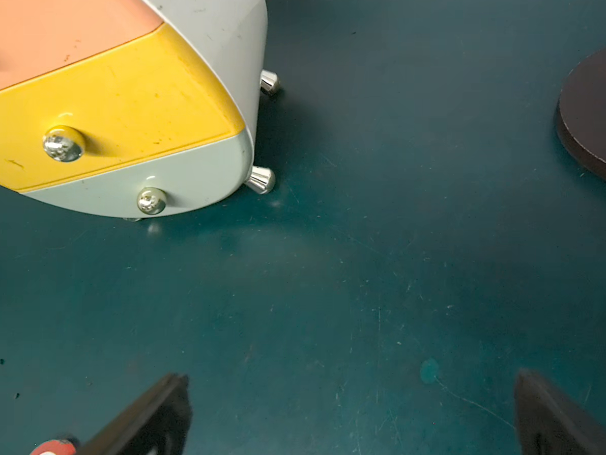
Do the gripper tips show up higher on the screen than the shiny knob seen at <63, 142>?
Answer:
no
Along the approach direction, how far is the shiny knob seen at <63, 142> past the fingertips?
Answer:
14.5 centimeters
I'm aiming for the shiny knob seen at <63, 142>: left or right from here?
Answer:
left
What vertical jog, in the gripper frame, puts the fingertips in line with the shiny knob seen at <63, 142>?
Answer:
2.5 centimeters up
